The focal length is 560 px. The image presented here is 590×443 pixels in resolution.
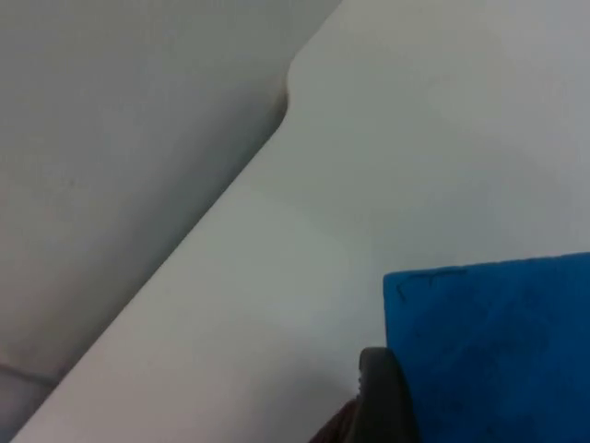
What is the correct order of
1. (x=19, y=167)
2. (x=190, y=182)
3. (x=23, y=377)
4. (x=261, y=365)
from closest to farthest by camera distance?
(x=19, y=167) → (x=261, y=365) → (x=23, y=377) → (x=190, y=182)

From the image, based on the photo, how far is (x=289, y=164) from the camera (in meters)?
0.393

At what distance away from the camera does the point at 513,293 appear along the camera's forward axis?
121 mm

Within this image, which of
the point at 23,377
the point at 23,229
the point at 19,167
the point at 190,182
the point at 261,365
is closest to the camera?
the point at 19,167

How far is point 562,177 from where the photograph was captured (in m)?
0.361

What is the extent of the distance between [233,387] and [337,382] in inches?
2.40

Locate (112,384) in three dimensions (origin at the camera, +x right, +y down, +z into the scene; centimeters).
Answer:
(-11.2, 9.2, 34.2)

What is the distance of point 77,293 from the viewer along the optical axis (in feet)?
1.214

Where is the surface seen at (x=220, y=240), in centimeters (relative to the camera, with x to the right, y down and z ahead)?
(-5.2, 0.6, 37.5)

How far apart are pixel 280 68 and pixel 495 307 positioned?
13.74 inches

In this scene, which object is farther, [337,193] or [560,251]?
[337,193]

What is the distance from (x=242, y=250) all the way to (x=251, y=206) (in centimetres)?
3.3

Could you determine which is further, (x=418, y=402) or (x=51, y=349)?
(x=51, y=349)

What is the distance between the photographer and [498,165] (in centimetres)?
37.1

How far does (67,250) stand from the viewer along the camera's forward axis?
342 millimetres

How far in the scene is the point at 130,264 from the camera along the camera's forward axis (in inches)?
15.64

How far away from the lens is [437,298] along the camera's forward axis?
12.6 cm

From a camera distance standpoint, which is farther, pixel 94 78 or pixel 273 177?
pixel 273 177

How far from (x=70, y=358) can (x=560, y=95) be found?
1.218 feet

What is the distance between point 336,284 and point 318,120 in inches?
4.98

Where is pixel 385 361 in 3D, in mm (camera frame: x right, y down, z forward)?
(20, 29, 128)

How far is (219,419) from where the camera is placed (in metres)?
0.325

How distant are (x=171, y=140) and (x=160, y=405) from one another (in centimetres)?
16.6
